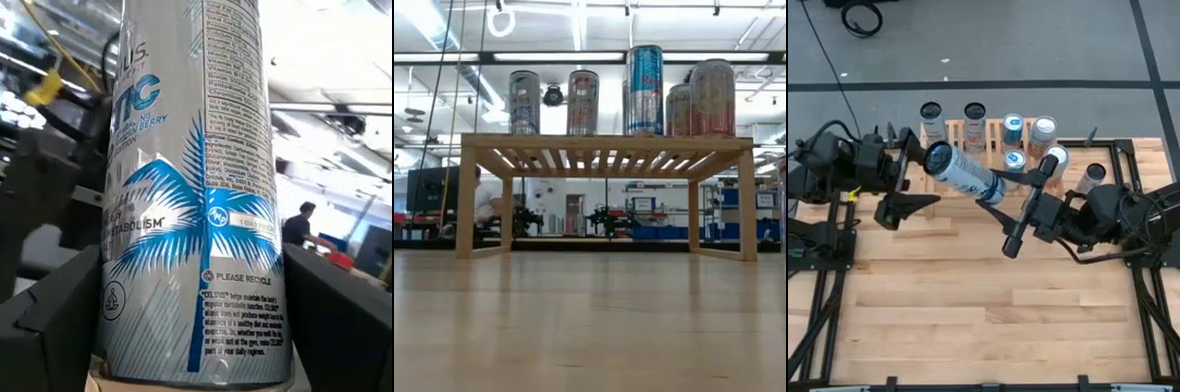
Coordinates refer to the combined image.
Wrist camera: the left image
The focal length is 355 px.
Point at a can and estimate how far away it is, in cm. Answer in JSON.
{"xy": [189, 218], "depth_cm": 8.3}
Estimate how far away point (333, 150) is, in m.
4.852
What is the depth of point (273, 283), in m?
0.084
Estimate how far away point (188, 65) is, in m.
0.098
